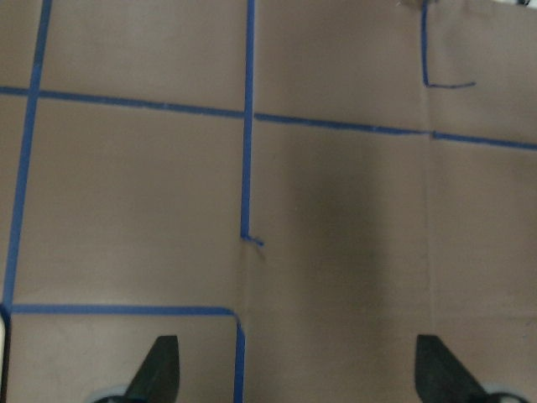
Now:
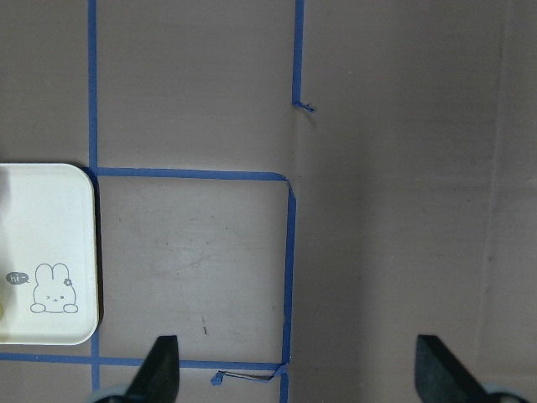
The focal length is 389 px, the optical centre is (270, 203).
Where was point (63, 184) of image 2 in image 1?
out of view
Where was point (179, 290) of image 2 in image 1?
out of view
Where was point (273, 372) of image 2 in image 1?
out of view
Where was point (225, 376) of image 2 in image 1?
out of view
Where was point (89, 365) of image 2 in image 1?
out of view
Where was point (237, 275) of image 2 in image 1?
out of view
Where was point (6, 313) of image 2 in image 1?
out of view
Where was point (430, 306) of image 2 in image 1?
out of view
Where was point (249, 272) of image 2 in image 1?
out of view
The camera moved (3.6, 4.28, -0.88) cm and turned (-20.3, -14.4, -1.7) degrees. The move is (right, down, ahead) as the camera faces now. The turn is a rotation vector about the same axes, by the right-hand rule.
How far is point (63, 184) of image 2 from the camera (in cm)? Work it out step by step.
In image 1: out of view, so can't triangulate
Depth ≈ 47.0 cm
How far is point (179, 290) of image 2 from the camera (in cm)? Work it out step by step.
In image 1: out of view, so can't triangulate
Depth ≈ 48.3 cm
